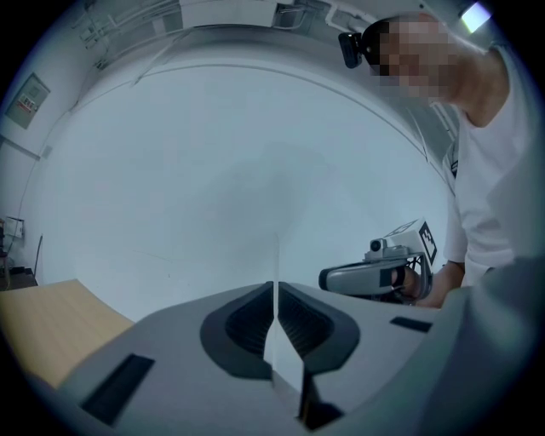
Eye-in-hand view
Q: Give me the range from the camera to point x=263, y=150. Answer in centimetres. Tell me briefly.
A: Estimated at 39.2 cm.
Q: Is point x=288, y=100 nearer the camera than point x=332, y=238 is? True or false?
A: False
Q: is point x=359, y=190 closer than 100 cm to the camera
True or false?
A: True
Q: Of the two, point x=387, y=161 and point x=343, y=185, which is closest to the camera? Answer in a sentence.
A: The closer one is point x=343, y=185.
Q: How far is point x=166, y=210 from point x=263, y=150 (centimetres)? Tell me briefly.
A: Straight line: 35.4 cm.
